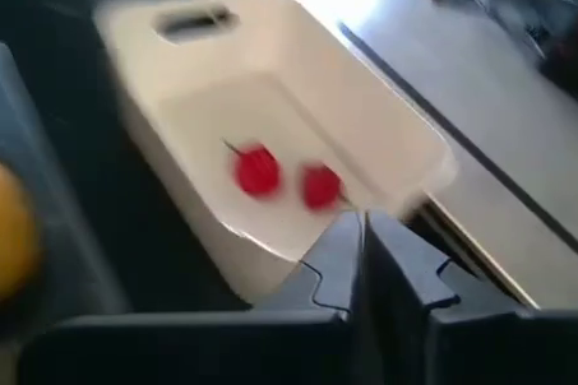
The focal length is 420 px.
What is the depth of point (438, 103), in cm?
190.0
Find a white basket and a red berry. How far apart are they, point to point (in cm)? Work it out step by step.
White basket: at (260, 80), depth: about 35.1 cm
Red berry: at (323, 186), depth: about 27.7 cm
Difference across the image: about 10.0 cm
Depth difference = 35.1 - 27.7 = 7.4 cm
Total distance = sqrt(difference across the image^2 + depth difference^2) = sqrt(10.0^2 + 7.4^2) = 12.4 cm
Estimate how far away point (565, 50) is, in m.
2.309
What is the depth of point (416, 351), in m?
0.065
